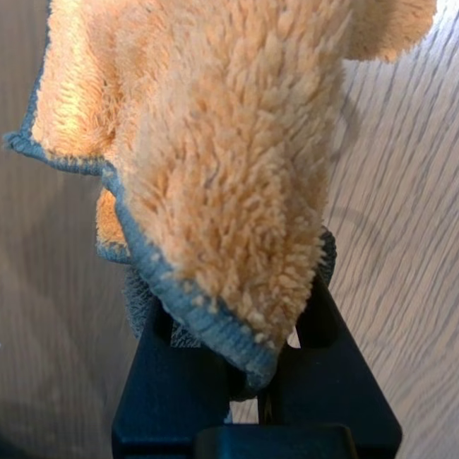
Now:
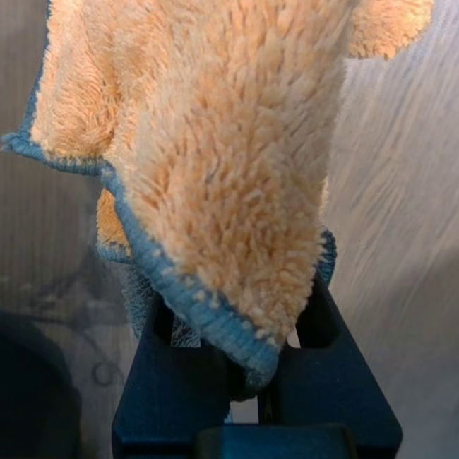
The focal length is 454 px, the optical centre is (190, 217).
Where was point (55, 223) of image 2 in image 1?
[72, 388]
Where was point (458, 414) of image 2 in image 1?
out of view
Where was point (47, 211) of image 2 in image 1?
[63, 377]
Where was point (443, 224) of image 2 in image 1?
out of view
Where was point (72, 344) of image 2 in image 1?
out of view
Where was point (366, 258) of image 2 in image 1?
[420, 440]
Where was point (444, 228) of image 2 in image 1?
out of view
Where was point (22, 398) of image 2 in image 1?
out of view
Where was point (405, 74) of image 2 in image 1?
out of view
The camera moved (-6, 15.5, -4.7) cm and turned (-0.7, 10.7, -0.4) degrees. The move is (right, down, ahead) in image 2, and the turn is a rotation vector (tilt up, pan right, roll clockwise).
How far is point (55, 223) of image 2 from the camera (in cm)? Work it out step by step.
Match in image 1: (72, 388)
Lens distortion: small
With the camera's turn undone = (72, 388) rotated by (0.7, -10.7, 0.4) degrees = (-25, 392)
Disparity in y = 392 - 223 = 169 px
Pixels from centre = 392 - 217 = 175 px
Depth = (focal length * move down - pixels from centre * move ahead) / disparity = (454 * 15.5 - 175 * (-4.7)) / 169 = (7037 - (-822.5)) / 169 = 7859.5 / 169 = 46.5 cm
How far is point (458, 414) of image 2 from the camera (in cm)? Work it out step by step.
Match in image 1: out of view, so can't triangulate
Estimated depth ≈ 60.7 cm
